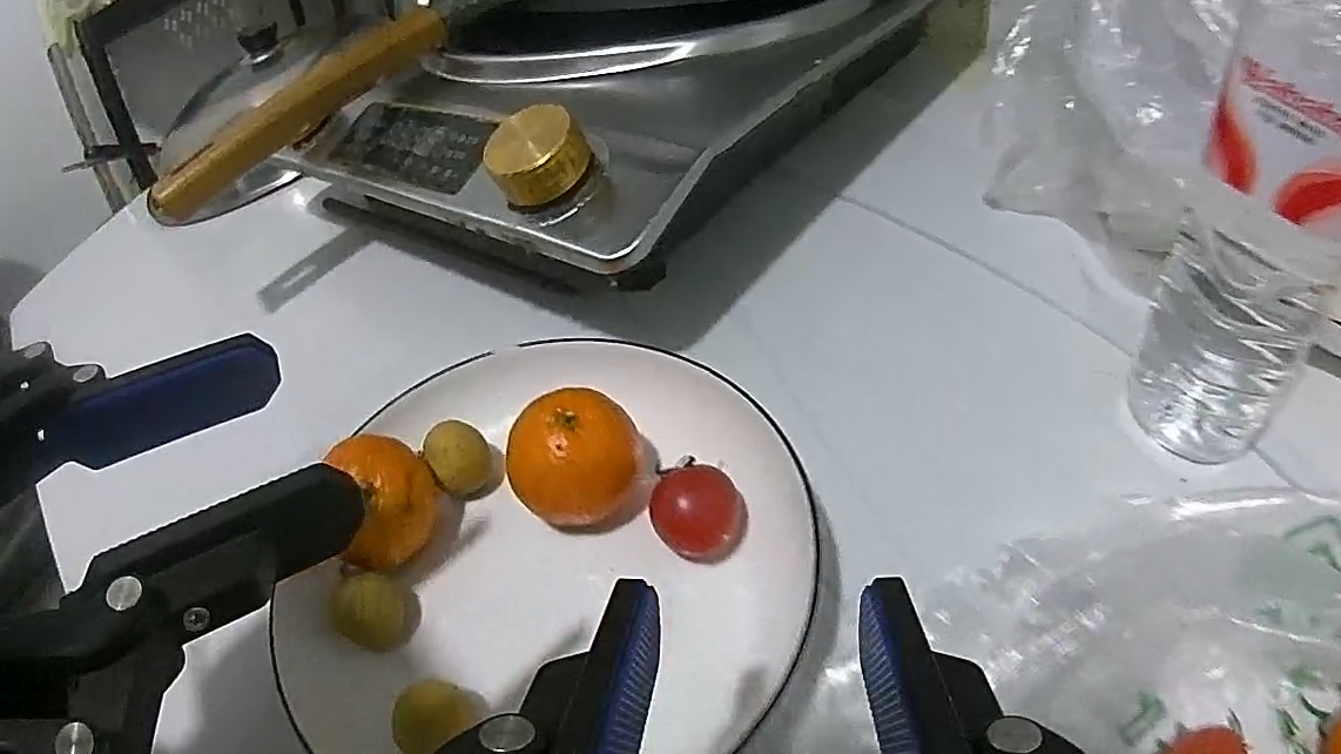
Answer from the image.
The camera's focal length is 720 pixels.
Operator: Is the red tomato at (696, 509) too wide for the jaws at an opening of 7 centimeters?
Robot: No
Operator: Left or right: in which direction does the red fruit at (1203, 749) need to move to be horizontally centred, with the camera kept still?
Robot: Left
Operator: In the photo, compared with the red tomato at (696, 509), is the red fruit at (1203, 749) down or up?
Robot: Down
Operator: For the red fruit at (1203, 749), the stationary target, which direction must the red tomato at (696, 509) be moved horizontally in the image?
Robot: Right
